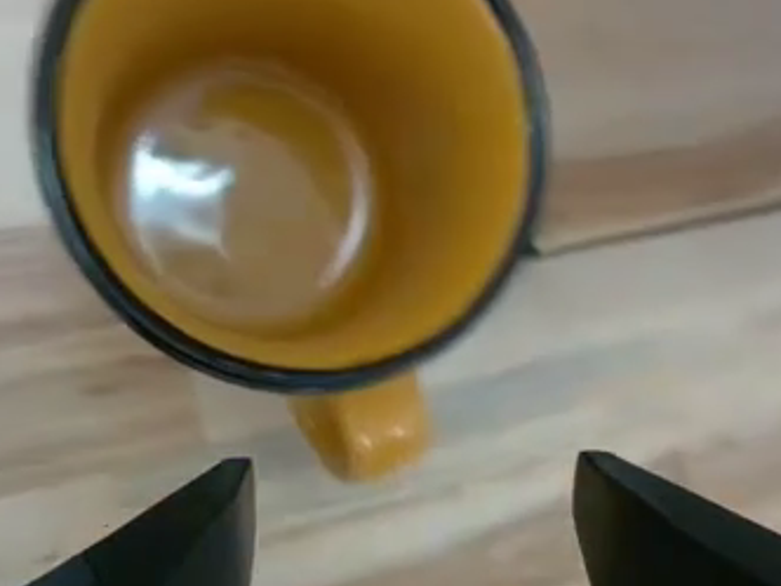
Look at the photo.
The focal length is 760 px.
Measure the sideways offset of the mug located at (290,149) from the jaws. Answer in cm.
2.7 cm to the left
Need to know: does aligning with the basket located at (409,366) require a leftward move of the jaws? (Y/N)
basket not found
